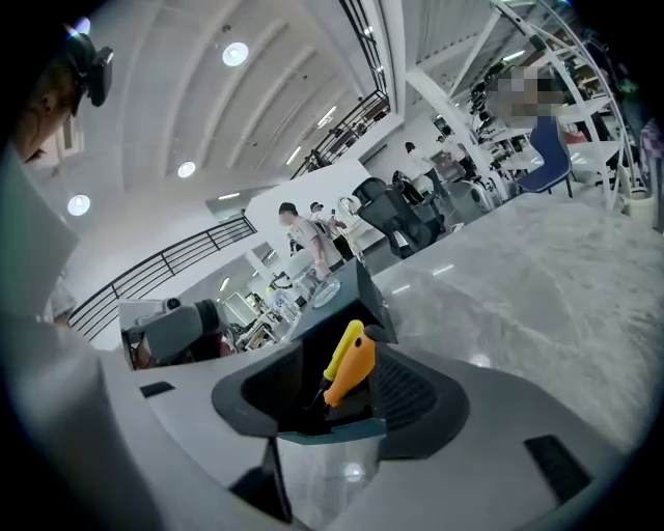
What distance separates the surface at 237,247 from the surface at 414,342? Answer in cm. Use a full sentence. Between the surface at 237,247 and the surface at 414,342, the distance is 521 centimetres.
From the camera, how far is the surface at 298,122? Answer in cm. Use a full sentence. The camera sees the surface at 298,122 at a depth of 550 centimetres.
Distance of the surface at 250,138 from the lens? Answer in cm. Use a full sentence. From the lens, the surface at 250,138 is about 465 centimetres away.
